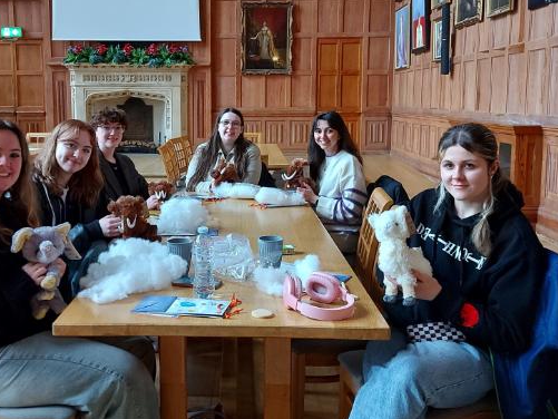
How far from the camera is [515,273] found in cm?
170

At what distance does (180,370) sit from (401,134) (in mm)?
9015

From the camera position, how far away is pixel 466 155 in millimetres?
1845

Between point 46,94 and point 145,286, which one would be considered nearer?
point 145,286

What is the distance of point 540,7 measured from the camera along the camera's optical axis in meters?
5.63

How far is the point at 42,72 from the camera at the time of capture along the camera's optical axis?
33.7 feet

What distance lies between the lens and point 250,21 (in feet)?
33.9

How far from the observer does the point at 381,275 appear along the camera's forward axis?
2.07 meters

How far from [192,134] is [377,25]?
12.6 ft

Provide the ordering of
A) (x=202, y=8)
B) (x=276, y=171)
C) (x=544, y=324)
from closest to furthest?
(x=544, y=324) → (x=276, y=171) → (x=202, y=8)

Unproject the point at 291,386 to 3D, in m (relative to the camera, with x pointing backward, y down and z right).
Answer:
(-1.98, 0.57, 0.04)

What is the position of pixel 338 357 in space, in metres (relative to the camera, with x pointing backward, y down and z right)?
(-2.05, 0.50, 0.19)

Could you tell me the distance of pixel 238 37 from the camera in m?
10.4

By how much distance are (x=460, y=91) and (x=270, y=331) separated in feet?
22.0

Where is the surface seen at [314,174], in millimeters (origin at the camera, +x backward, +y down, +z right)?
(-3651, -218, 215)

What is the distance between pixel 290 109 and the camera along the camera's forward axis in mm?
10719

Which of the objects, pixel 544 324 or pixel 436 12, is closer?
pixel 544 324

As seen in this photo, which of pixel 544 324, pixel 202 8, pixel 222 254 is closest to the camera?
pixel 544 324

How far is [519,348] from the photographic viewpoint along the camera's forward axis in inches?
65.1

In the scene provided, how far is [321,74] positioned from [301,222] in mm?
8353

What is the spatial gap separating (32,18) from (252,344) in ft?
30.5

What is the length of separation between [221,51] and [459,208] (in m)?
9.13

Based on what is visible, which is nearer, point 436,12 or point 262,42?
point 436,12
